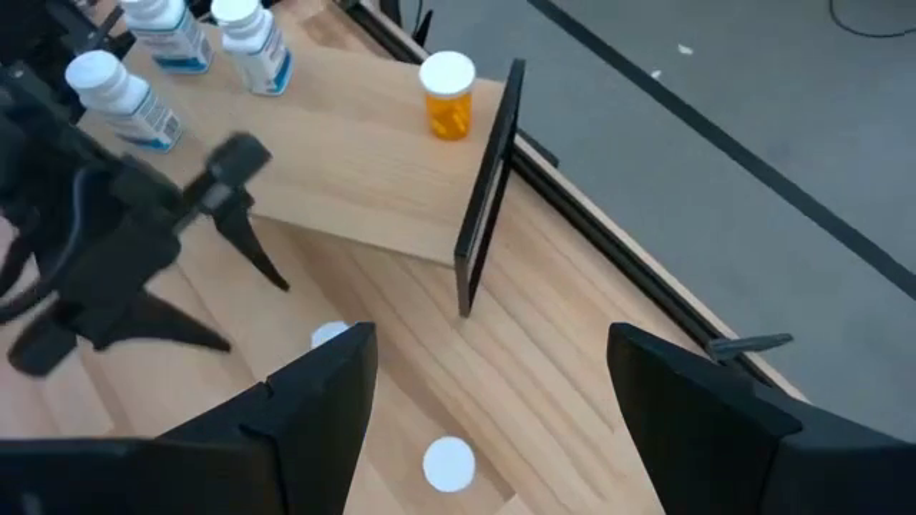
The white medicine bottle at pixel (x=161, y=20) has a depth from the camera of 41.3 cm.
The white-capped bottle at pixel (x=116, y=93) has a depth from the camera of 37.4 cm.
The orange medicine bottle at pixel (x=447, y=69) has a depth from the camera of 37.2 cm.
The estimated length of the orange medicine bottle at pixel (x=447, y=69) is 7.4 cm.
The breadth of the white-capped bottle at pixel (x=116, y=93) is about 4.5 cm.
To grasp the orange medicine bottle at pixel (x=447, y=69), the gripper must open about 3.7 cm.
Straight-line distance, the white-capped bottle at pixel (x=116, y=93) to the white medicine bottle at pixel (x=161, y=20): 8.9 cm.
